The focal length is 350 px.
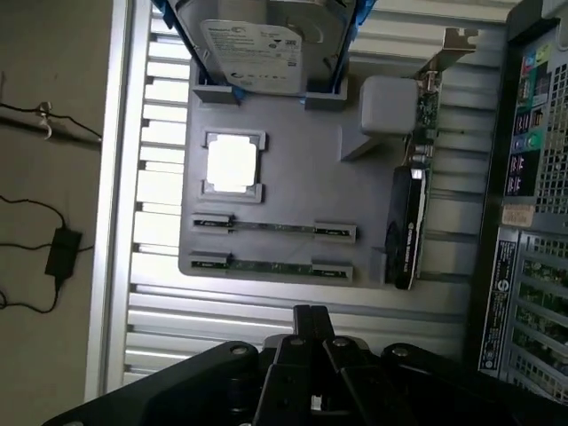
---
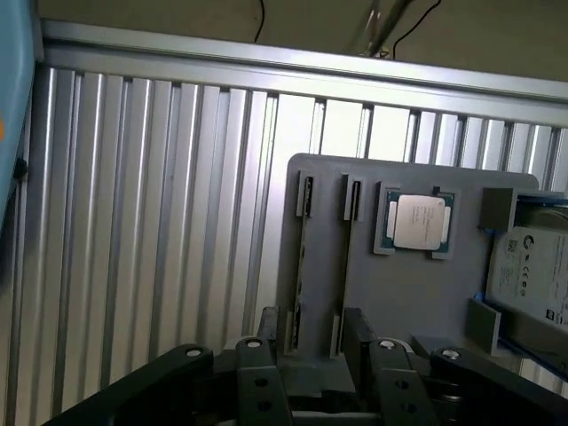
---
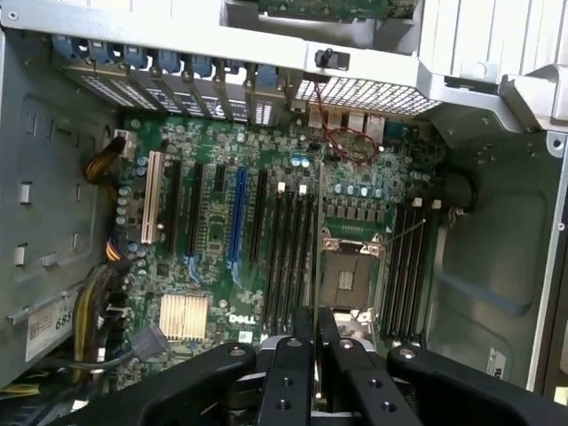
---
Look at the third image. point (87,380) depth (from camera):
11.1 inches
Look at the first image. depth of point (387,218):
12.6 inches
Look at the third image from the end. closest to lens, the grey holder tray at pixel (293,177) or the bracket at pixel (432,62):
the bracket
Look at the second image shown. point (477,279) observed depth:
11.5 inches
